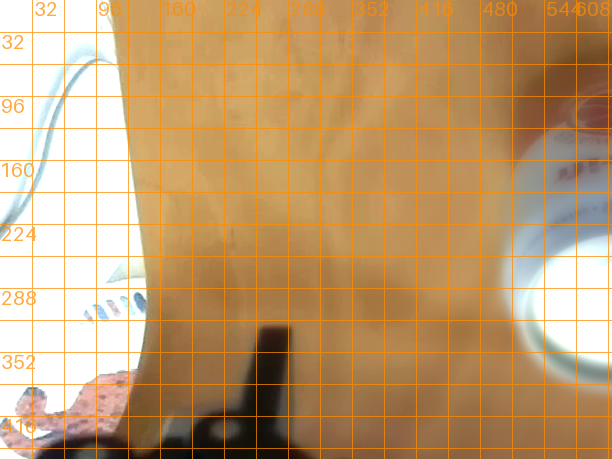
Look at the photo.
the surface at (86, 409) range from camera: 1270 millimetres
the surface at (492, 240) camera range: 344 millimetres
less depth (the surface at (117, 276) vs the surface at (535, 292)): The surface at (535, 292)
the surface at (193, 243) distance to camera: 364 millimetres
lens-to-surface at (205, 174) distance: 344 millimetres
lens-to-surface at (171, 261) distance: 371 millimetres
